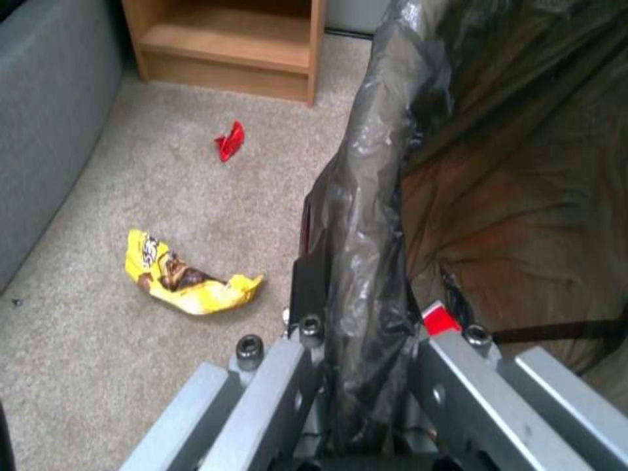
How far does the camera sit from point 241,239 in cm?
51.2

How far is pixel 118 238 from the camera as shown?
1.608 feet

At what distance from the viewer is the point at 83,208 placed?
0.509 meters

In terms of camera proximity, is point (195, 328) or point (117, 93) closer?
point (195, 328)

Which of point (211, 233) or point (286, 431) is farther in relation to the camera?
point (211, 233)

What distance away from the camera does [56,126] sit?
48.0cm

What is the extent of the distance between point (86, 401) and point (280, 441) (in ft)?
1.251

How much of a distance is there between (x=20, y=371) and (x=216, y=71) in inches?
21.54

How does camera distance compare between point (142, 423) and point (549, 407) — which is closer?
point (549, 407)

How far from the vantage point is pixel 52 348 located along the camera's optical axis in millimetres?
381

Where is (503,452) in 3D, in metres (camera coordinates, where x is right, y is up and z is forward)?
(0.041, -0.034, 0.068)

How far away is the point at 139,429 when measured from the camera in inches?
13.68

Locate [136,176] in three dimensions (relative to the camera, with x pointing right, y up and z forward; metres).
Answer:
(-0.320, 0.086, 0.580)

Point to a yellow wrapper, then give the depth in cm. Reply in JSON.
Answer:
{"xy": [190, 281], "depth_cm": 42.0}

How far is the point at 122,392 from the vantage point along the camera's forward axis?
364 mm

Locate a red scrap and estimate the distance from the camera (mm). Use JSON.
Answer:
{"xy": [228, 140], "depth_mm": 635}

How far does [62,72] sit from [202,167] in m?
0.230

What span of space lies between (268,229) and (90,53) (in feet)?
1.287

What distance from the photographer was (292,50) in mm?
725
